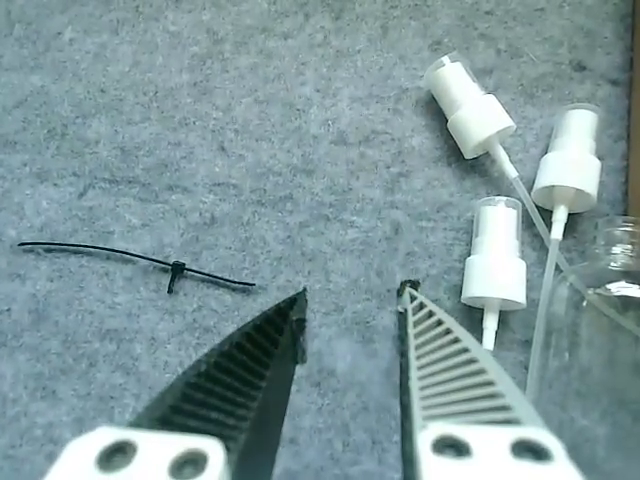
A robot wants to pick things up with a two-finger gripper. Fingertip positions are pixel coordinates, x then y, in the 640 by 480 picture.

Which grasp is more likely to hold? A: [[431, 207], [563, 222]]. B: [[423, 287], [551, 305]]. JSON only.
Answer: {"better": "B", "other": "blocked"}

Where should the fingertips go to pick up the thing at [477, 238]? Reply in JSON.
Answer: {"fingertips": [[431, 264], [547, 280]]}

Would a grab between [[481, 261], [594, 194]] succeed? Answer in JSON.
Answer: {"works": false, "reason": "blocked"}

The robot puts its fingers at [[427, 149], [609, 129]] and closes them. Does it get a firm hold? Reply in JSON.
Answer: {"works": true}

